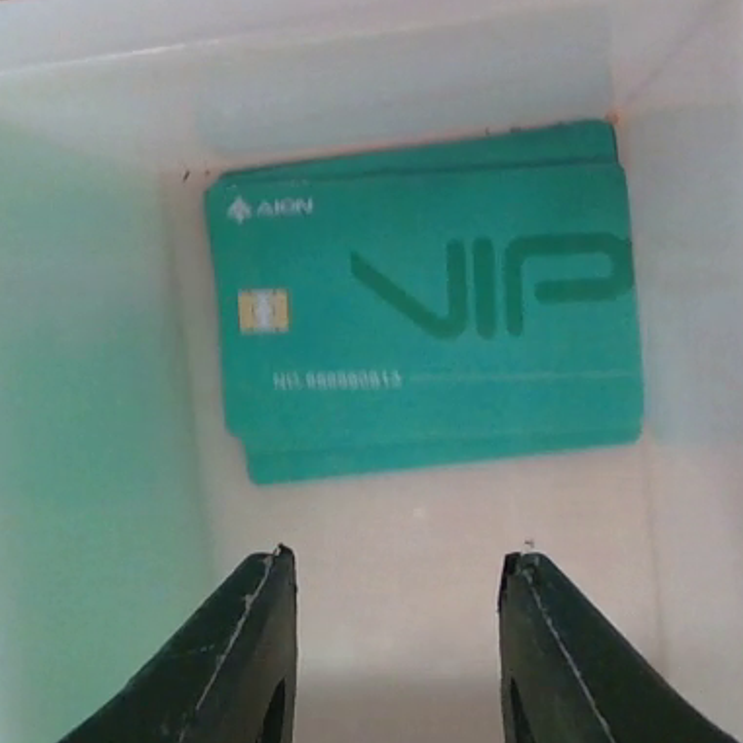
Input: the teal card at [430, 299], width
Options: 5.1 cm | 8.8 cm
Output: 8.8 cm
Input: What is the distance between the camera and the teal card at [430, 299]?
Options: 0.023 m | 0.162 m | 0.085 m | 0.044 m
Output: 0.162 m
